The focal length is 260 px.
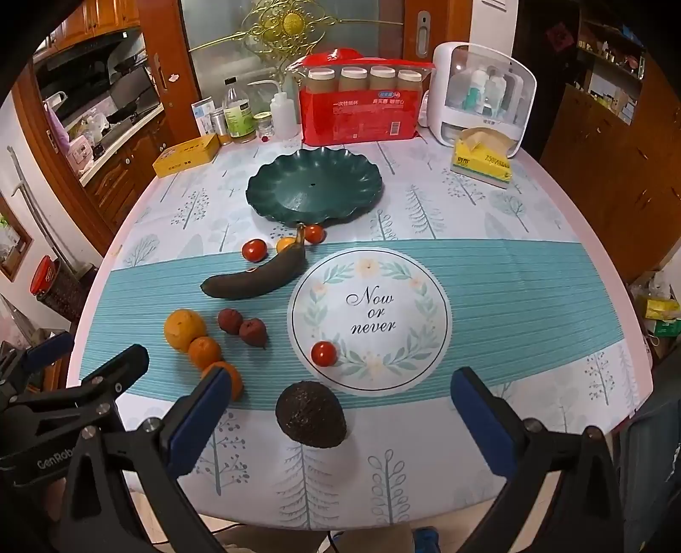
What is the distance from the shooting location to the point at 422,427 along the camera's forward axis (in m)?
0.237

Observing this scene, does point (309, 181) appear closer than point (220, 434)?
No

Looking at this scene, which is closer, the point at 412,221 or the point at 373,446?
the point at 373,446

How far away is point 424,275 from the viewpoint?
339 mm

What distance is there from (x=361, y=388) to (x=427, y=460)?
0.358 feet

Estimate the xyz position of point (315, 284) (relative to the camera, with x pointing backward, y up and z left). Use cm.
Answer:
(-33.5, 1.0, 3.4)

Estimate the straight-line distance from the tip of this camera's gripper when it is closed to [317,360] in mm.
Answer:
142

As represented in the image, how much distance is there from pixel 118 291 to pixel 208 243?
0.203 metres

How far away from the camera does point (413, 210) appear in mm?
410

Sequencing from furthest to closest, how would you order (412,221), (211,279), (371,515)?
(412,221), (211,279), (371,515)

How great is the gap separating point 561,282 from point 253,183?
0.577m

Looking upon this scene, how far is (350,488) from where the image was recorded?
0.672 ft

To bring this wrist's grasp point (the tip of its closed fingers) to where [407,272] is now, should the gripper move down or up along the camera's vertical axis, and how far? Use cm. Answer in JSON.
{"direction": "up", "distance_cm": 6.3}

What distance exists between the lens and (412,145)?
54.5cm

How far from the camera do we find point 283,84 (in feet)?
1.811

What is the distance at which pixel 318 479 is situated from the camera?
211mm

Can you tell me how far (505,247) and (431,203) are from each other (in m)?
0.150

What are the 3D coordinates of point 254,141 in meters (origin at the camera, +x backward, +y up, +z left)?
(-0.587, 0.406, 0.234)

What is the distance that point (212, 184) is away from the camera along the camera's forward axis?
48.3 centimetres

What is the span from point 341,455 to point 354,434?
26 mm

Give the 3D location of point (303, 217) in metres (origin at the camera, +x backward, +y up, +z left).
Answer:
(-0.387, 0.116, 0.059)

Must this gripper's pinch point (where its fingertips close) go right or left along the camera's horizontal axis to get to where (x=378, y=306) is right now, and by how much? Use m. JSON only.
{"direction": "right", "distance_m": 0.043}

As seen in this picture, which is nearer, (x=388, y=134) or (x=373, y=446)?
(x=373, y=446)

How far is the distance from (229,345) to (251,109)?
620mm

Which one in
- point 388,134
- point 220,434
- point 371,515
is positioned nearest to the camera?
point 371,515

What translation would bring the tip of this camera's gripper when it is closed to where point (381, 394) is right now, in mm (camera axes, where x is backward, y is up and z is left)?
(-130, -71, -41)

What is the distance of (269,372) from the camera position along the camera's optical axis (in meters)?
0.274
